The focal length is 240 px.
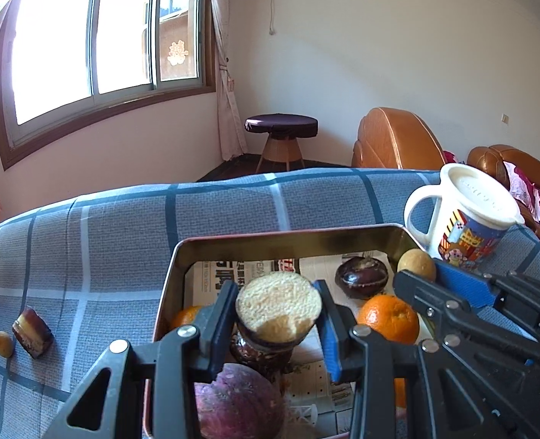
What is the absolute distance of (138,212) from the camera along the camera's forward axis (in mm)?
205

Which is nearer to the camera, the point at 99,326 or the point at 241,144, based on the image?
the point at 99,326

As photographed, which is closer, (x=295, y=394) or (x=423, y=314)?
(x=423, y=314)

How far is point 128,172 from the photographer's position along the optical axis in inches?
48.83

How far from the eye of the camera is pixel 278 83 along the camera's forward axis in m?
2.031

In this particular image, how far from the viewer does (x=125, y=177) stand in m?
1.220

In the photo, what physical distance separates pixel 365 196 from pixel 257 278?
0.180 m

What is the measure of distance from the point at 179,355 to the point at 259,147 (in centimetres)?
245.3

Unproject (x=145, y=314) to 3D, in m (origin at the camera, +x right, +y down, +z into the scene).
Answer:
(-0.107, 0.080, 0.167)

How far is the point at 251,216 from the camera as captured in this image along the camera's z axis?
0.219 m

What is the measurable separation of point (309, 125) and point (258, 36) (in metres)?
1.158

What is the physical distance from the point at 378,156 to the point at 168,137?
1409mm

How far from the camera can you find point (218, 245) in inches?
7.24

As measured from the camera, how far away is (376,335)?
0.072 metres

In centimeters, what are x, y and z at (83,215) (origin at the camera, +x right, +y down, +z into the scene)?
(-20.3, -0.7, 19.4)

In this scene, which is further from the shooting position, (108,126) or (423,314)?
(108,126)

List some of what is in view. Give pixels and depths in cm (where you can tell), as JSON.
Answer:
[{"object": "small yellow fruit", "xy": [4, 344]}, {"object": "halved fruit", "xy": [278, 308], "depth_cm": 9.3}, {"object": "metal tin", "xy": [281, 241], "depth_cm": 19.1}, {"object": "dark wrinkled fruit", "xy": [259, 356]}, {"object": "blue checked cloth", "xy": [128, 241], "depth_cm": 19.8}]

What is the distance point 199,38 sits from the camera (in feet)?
5.033
